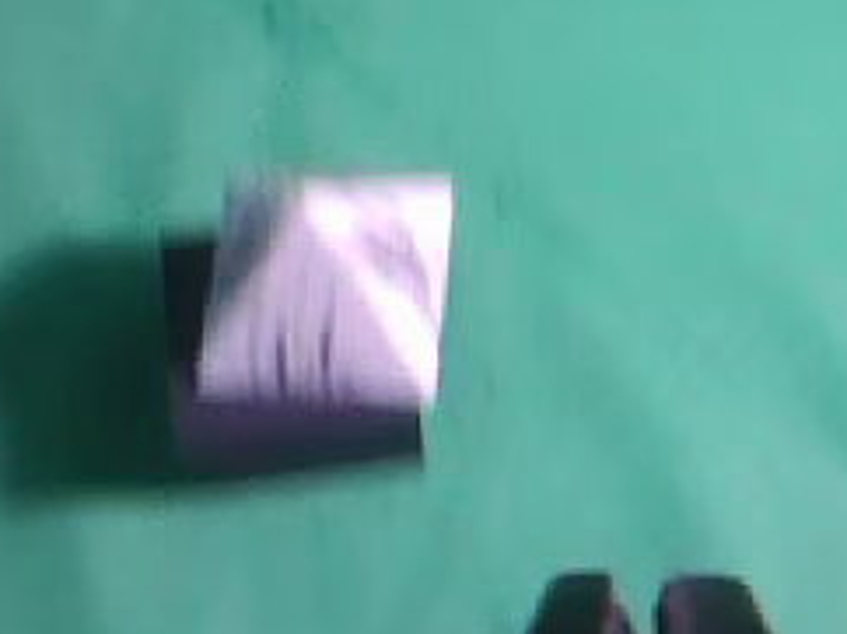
Input: Does the cube at (295, 429) span more than 20 cm in width? (Y/N)
Output: N
Input: Does the pyramid have a width below 3 cm? (Y/N)
Output: N
Input: Picture the camera frozen in place: which way must the cube at (295, 429) move to reach the horizontal centre of the image?
Output: right
Input: camera frame: the location of the pyramid at (330, 295) relative to the cube at (295, 429), as left/right, up/down, forward/back distances?
Output: 1.4 cm to the right, 3.6 cm up, 2.5 cm back
